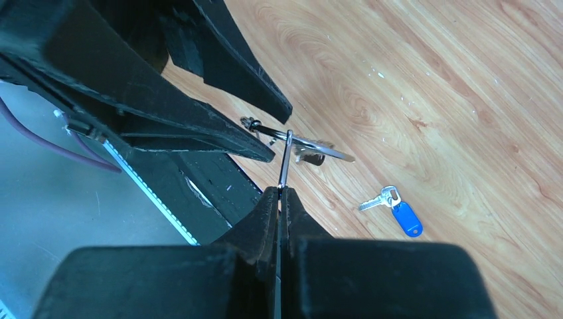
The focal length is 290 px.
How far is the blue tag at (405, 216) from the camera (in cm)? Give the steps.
Physical span ≈ 4.6 cm
Endpoints: (397, 205), (418, 235)
Apparent span = √((418 - 397)² + (235 - 205)²) = 37 px
Depth = focal length · physical span / apparent span = 290 · 4.6 / 37 = 36.1 cm
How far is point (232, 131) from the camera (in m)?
0.14
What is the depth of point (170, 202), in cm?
40.7
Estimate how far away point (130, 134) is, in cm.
13.7
